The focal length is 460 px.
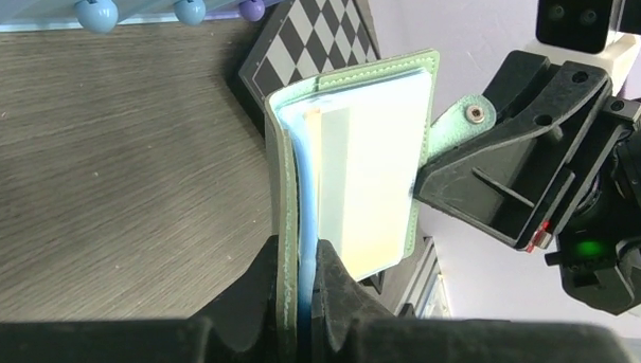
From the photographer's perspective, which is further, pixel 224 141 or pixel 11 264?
pixel 224 141

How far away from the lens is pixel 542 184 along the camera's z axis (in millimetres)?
234

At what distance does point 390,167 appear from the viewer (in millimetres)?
189

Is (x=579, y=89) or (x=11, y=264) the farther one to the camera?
(x=579, y=89)

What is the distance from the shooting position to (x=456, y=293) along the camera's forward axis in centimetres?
86.7

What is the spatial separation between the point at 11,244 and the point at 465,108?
228 mm

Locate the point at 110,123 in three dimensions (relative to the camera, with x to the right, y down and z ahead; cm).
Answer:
(-12.2, -3.4, 26.2)

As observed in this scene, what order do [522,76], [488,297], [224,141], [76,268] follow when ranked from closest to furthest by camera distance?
[76,268] → [522,76] → [224,141] → [488,297]

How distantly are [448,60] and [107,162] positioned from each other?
0.60 meters

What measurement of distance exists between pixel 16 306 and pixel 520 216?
24.6 centimetres

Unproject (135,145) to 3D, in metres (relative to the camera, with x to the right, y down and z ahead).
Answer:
(-0.113, -0.022, 0.276)

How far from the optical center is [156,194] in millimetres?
285

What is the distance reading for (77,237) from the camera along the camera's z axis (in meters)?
0.23

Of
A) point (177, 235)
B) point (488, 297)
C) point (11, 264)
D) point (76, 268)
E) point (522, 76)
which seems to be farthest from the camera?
point (488, 297)

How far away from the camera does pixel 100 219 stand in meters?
0.25

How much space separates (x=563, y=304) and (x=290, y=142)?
0.82 m

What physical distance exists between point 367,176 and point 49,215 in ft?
0.52

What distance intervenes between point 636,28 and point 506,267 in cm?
63.4

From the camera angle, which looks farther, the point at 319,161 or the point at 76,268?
the point at 76,268

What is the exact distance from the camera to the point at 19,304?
20.2 centimetres

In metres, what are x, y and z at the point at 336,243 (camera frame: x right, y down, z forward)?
(0.006, 0.026, 0.188)

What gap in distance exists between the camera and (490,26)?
2.292ft

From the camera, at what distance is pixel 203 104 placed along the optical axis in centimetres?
33.8
